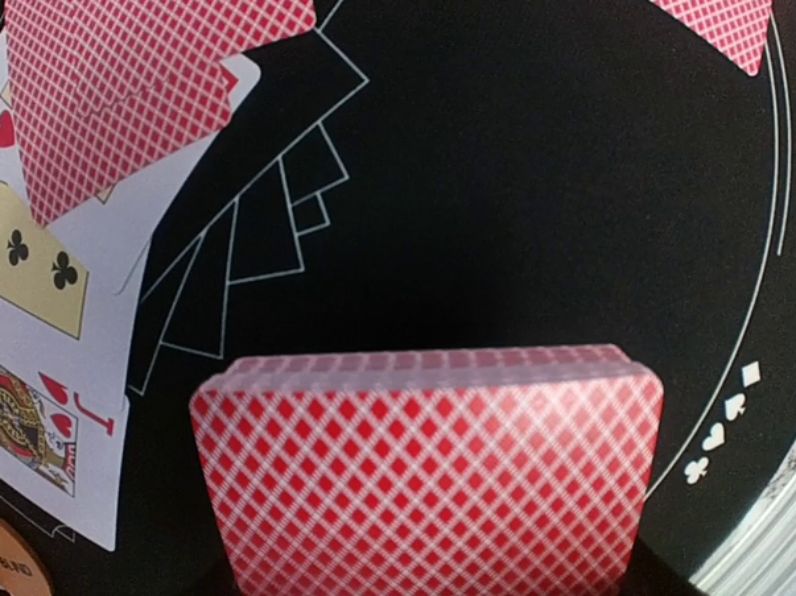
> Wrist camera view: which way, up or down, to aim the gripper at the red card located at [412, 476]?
up
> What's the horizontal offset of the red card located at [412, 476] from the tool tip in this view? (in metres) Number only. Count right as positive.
-0.003
